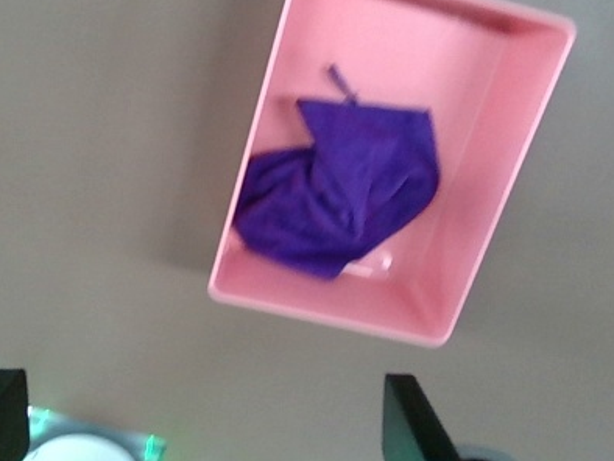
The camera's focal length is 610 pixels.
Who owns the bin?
Can't tell from the photo.

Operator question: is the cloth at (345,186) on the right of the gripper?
yes

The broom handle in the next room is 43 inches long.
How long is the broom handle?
43 inches

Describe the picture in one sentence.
A crumpled purple cloth lies in a pink plastic bin on a grey surface, with dark gripper parts at the bottom edge.

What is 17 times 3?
It's 51.

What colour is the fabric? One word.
Purple

